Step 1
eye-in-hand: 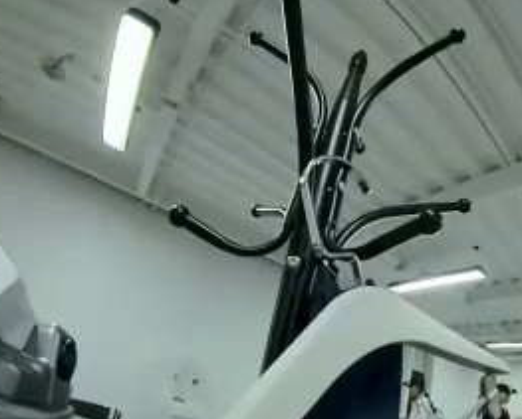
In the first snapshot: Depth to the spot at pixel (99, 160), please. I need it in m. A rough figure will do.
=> 3.2 metres.
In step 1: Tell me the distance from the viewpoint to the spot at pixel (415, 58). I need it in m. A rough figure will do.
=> 0.4 metres.
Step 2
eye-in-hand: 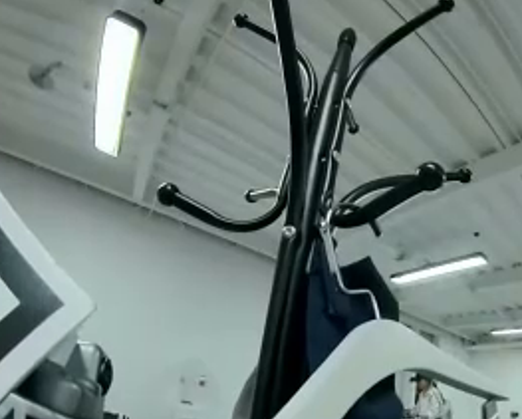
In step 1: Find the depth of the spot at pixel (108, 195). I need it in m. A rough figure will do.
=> 3.4 metres.
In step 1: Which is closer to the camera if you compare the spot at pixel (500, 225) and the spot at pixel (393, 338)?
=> The spot at pixel (393, 338).
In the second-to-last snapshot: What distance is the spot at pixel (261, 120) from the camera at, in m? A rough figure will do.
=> 2.4 metres.
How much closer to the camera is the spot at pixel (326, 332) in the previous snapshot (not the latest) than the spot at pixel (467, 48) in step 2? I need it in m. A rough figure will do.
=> 1.3 metres.
